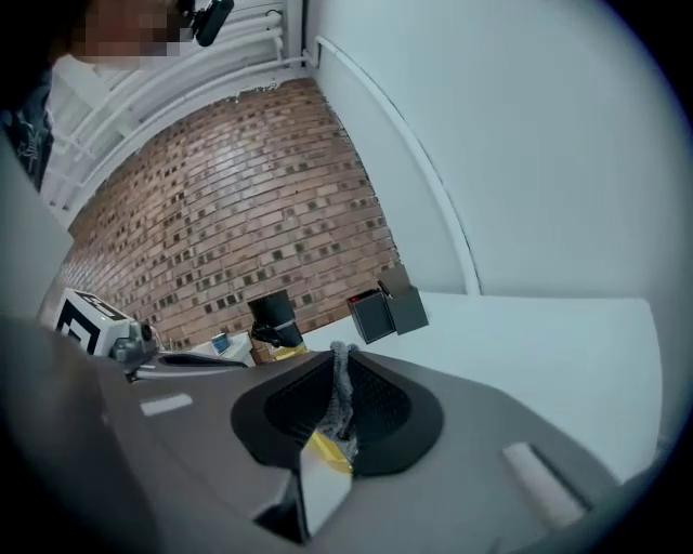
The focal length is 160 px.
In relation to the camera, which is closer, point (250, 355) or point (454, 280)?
point (454, 280)

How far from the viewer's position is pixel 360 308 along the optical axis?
0.384 m

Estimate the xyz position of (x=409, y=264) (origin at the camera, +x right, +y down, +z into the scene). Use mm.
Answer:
(301, -33, 722)

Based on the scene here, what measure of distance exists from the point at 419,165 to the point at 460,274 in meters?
0.363

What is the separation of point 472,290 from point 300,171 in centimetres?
88.2

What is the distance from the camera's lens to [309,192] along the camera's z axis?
736 millimetres

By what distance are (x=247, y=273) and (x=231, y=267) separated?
0.282ft

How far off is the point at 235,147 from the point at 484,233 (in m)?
1.182

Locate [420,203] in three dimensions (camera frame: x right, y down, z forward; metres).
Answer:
(0.263, -0.235, 0.511)

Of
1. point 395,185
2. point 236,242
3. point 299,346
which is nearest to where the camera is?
point 299,346

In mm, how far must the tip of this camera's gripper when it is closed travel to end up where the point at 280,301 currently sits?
53

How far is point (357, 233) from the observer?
0.769 m

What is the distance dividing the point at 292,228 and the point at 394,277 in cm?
52.3

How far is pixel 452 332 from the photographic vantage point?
0.938 ft

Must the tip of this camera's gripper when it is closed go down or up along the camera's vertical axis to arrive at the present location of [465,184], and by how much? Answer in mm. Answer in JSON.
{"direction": "up", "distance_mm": 279}

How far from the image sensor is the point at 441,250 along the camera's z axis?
1.640 feet

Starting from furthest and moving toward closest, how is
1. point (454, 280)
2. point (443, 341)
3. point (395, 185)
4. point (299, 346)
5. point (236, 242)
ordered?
point (236, 242) > point (395, 185) > point (454, 280) > point (443, 341) > point (299, 346)

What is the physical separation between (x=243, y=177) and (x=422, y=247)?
907 millimetres

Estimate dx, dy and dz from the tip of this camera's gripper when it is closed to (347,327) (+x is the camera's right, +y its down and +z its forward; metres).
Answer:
(0.015, 0.144, 0.449)

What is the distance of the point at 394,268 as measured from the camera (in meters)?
0.428

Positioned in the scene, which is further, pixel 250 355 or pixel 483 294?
pixel 250 355

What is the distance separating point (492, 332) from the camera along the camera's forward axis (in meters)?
0.222

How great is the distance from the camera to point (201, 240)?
637 millimetres

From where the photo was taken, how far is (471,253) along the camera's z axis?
39.5 centimetres

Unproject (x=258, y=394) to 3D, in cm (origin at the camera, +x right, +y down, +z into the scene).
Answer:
(-3.5, 4.9, 5.1)

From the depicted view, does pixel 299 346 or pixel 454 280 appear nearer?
pixel 299 346

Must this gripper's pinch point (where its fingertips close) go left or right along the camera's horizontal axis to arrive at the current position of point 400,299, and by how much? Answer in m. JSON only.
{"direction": "right", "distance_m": 0.138}
